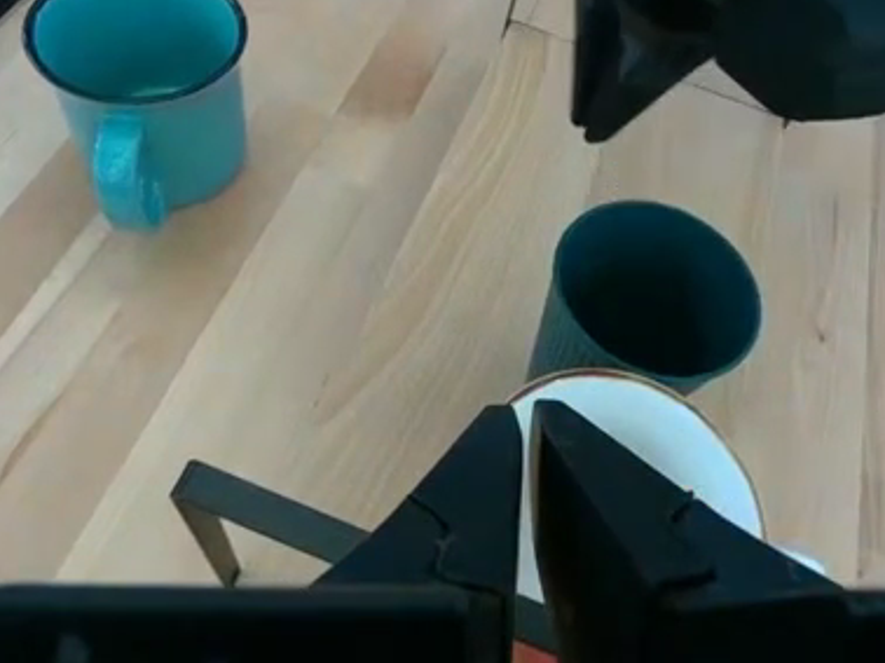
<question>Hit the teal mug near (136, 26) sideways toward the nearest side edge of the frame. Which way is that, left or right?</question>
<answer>left</answer>
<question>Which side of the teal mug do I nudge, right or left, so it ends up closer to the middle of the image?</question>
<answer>left</answer>
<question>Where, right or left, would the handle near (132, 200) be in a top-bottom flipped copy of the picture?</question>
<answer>left</answer>
